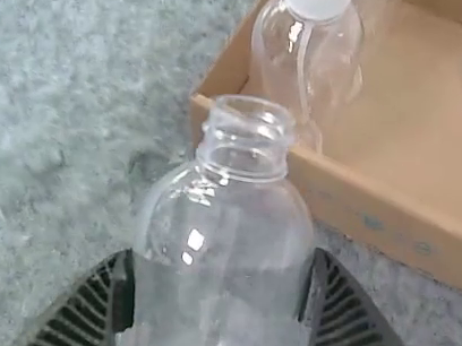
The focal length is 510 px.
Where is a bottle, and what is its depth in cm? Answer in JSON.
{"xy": [308, 25], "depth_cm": 17.2}
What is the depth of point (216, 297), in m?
0.129
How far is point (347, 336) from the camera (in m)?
0.103
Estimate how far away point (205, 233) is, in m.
0.128
